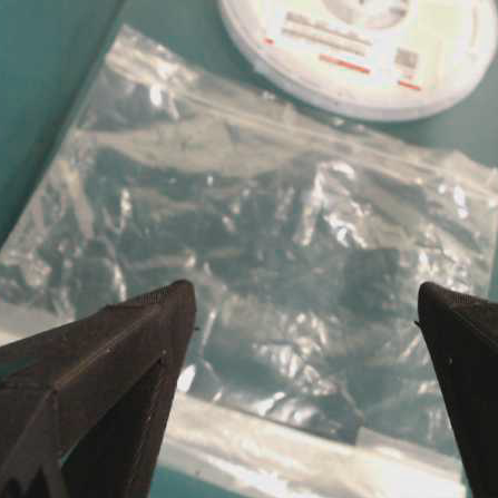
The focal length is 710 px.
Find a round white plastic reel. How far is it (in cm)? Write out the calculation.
Location: (370, 60)
Edge pixels: (250, 60), (491, 60)
Size in pixels = 491 − 250 = 241 px
Actual size ≈ 15.1 cm
Depth = focal length × actual size / size in pixels = 710 × 15.1 / 241 = 44.5 cm
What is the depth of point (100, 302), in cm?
31.8
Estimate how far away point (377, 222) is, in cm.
37.2
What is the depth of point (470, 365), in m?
0.12
